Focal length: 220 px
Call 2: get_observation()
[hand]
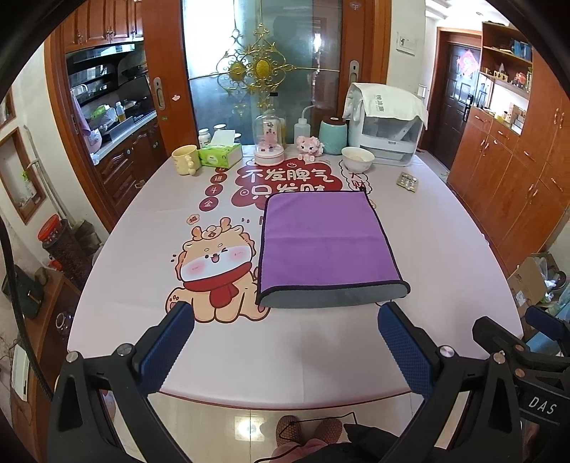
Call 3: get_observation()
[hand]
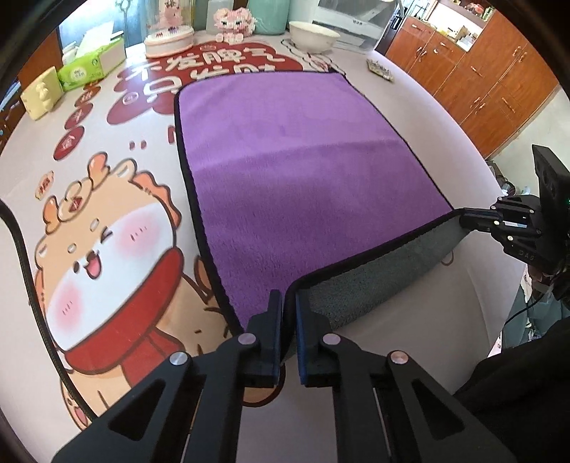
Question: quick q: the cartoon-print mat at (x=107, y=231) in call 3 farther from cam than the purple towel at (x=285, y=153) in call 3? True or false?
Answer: false

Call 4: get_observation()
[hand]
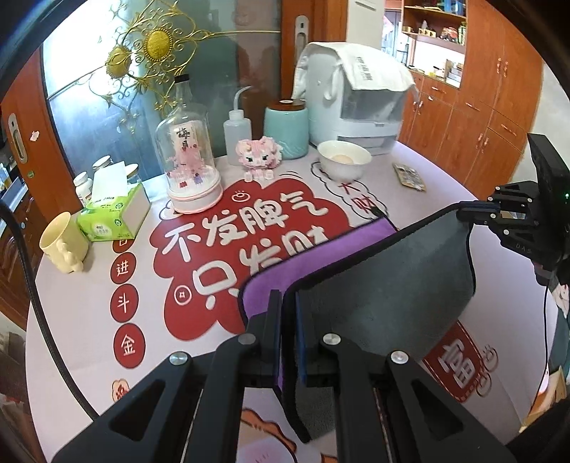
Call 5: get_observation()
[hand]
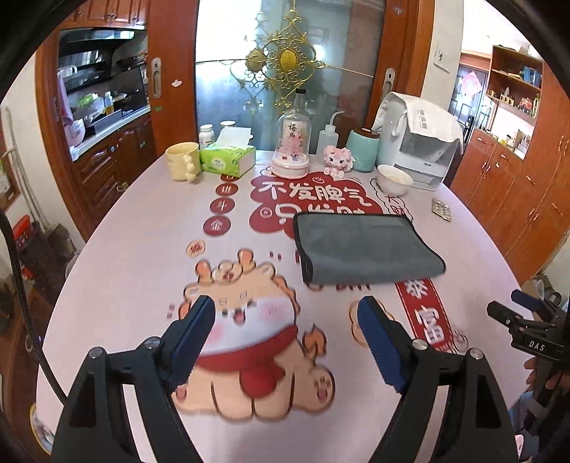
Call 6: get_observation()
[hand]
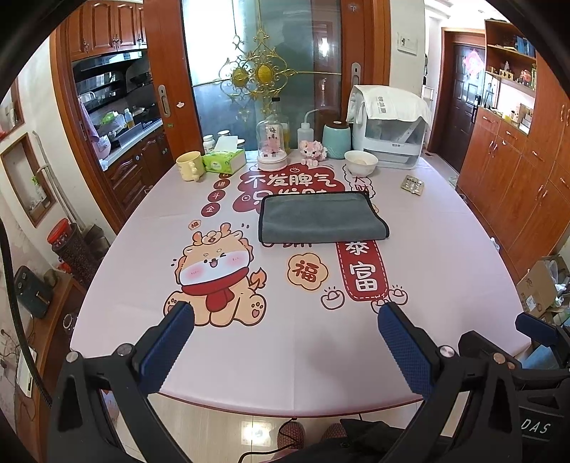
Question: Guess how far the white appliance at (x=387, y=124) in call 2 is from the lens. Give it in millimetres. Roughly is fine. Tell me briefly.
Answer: The camera is 627 millimetres from the white appliance at (x=387, y=124) in call 2.

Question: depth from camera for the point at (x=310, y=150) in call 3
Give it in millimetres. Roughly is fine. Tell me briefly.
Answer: Estimated at 206 millimetres.

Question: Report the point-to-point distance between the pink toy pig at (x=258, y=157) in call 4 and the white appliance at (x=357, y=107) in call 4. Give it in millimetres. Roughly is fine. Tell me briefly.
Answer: That's roughly 251 millimetres.

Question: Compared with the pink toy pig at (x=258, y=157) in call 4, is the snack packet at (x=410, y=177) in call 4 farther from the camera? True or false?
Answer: true

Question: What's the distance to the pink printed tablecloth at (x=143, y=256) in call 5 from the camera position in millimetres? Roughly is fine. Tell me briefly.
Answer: 342 millimetres.

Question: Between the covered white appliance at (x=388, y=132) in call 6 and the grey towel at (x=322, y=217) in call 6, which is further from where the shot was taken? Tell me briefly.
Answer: It would be the covered white appliance.

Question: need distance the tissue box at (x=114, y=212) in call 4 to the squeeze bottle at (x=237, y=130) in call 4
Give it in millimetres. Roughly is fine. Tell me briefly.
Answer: I'd say 296 millimetres.

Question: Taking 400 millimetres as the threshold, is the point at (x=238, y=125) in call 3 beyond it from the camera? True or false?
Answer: false

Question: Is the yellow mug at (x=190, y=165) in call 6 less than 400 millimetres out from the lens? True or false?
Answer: false

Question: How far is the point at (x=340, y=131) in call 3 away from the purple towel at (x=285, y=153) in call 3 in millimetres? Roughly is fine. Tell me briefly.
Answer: That's roughly 88 millimetres.

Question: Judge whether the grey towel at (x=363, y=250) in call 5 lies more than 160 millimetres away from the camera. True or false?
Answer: true

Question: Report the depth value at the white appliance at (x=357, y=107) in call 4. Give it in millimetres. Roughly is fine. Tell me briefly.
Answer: Approximately 404 millimetres.

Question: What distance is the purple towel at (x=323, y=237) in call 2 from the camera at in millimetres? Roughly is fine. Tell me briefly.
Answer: Estimated at 487 millimetres.

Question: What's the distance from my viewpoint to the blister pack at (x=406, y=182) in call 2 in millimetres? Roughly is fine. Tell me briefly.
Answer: Looks like 657 millimetres.

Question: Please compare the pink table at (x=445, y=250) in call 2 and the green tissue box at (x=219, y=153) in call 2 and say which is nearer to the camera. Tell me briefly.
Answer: Going with the pink table.

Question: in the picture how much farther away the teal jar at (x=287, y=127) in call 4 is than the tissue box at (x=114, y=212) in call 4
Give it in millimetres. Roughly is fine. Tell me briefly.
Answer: By about 156 millimetres.

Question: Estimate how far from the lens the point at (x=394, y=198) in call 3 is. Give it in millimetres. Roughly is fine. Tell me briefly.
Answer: Somewhere near 209 millimetres.

